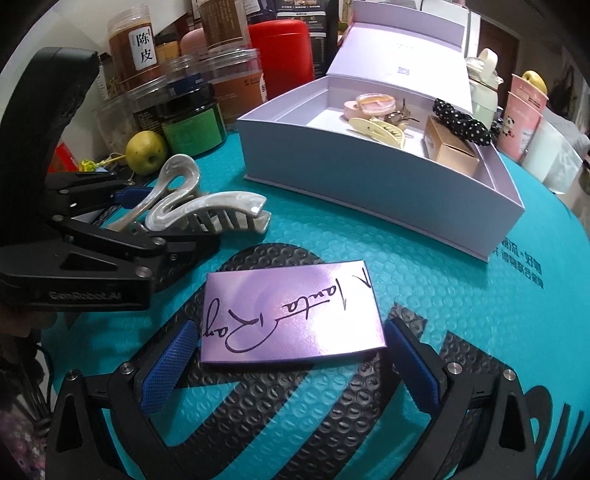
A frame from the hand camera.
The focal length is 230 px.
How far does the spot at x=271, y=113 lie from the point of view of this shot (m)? About 0.183 m.
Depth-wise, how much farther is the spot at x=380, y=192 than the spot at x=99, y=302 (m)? About 0.075 m.
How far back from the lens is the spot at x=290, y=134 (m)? About 0.141 m.
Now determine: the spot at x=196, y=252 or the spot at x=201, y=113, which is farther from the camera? The spot at x=201, y=113.
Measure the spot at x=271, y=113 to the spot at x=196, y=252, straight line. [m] About 0.145 m.
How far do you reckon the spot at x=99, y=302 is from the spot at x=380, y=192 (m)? About 0.170 m.
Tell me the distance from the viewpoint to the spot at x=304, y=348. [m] About 0.095 m.
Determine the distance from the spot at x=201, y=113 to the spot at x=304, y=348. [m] About 0.235 m.
